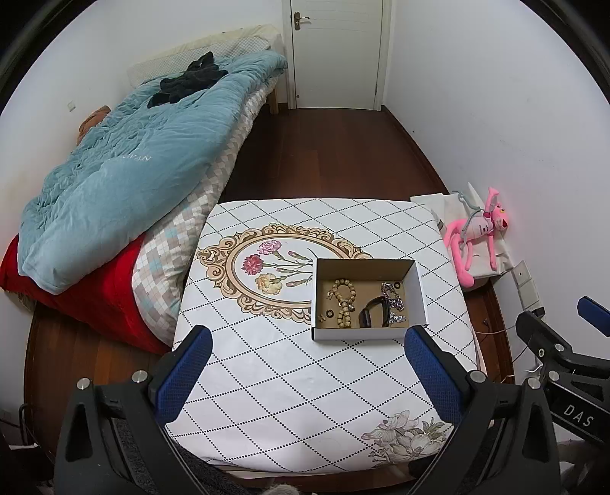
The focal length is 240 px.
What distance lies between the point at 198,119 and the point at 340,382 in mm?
798

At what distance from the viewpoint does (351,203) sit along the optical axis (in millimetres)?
553

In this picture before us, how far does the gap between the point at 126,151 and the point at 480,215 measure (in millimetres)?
1427

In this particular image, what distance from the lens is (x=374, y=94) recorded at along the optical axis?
71.75 inches

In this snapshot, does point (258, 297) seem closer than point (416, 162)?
Yes

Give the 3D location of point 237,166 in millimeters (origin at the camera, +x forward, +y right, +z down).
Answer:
(1402, -456, -600)

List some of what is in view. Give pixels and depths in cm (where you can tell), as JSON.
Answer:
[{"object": "silver chain", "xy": [395, 301]}, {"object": "patterned tablecloth", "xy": [286, 381], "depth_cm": 33.6}, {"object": "white cardboard box", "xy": [366, 335], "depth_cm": 34.7}, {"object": "blue quilt", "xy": [134, 160], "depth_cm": 41.9}, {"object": "black bangle", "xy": [376, 312]}, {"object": "closed door", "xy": [336, 53]}]

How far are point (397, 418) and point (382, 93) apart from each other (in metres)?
2.503

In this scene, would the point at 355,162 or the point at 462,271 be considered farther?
the point at 355,162

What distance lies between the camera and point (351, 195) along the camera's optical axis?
122.5 centimetres

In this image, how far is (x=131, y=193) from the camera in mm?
396

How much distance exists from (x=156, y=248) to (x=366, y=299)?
45.8cm

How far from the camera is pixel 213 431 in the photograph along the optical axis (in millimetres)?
280

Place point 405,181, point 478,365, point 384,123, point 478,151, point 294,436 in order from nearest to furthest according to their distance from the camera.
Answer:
point 294,436, point 478,365, point 478,151, point 405,181, point 384,123

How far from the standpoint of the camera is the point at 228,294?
423 mm

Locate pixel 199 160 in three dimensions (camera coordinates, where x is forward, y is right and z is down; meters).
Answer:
(0.543, -0.288, -0.264)

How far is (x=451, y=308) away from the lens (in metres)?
0.391

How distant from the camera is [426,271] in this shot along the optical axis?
1.448ft
